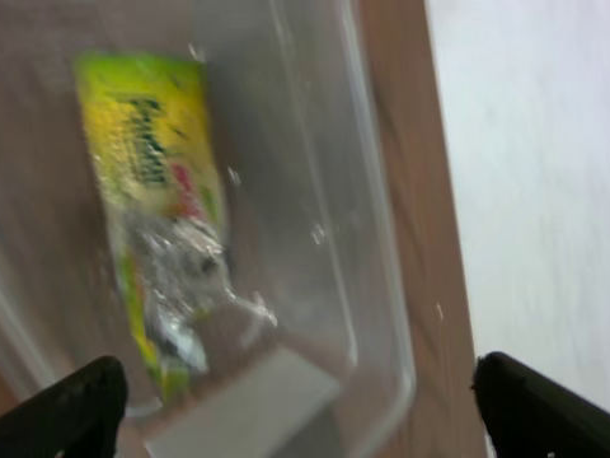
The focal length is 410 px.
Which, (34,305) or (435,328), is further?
(435,328)

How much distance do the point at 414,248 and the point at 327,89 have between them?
16.6cm

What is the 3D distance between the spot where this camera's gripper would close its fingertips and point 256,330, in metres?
0.169

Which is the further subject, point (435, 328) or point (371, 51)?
point (435, 328)

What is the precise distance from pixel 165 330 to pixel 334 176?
14.8 cm

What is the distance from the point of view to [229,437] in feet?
0.672

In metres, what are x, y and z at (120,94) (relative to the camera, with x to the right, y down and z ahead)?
(-0.082, -0.059, 0.181)

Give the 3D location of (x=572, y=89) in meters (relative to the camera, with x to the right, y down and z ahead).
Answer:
(0.180, -0.094, 0.277)

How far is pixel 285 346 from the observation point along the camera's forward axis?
278 mm

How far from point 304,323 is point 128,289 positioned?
0.416 ft

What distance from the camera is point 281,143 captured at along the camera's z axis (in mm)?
251

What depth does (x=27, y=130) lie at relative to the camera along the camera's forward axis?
166 mm

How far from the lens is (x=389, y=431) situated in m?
0.381

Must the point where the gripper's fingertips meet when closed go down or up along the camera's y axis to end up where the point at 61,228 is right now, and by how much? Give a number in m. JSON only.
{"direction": "up", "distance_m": 0.034}

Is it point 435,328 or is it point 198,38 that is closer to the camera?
point 198,38

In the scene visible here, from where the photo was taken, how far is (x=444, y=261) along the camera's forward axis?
1.316 feet

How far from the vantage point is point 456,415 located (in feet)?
1.541

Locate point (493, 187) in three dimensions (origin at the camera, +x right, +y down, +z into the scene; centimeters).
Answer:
(16.1, -3.5, 35.2)

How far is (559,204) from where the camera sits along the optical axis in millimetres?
318

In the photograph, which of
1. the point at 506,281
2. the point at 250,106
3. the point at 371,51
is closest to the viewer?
the point at 250,106

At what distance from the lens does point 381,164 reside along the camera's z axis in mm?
320

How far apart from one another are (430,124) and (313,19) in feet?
0.486

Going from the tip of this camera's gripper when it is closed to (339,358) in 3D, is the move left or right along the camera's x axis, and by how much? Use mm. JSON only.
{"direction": "right", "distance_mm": 29}

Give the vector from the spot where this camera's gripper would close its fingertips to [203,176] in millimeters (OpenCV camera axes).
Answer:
(-49, -60, 113)

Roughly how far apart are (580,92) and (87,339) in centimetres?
33.0

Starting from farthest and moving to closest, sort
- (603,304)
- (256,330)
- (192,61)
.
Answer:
(603,304) → (256,330) → (192,61)

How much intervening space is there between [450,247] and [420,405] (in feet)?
0.524
